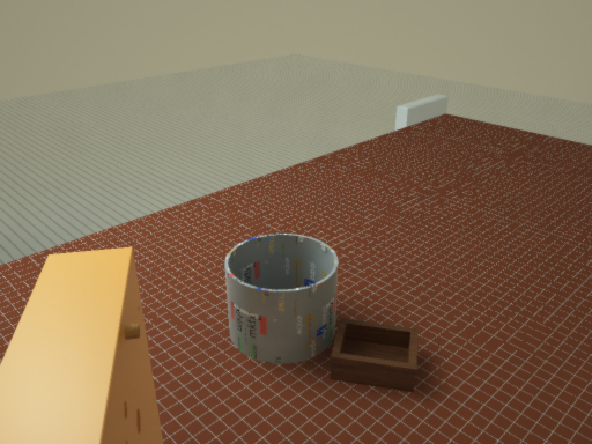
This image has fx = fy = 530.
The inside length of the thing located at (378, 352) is 6.5 cm.
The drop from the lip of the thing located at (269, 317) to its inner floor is 8.3 cm.
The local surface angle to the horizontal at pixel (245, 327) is 90 deg.
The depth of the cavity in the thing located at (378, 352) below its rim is 2.1 cm.
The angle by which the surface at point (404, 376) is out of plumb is 0 deg.
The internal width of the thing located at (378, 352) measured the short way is 4.7 cm.
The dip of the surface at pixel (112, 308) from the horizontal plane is 0 deg.
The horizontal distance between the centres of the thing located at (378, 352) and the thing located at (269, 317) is 10.9 cm.
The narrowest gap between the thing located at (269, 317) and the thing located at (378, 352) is 0.7 cm.
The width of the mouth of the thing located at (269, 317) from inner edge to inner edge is 10.9 cm.
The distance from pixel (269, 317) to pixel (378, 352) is 11.9 cm.
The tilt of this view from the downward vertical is 63 deg.
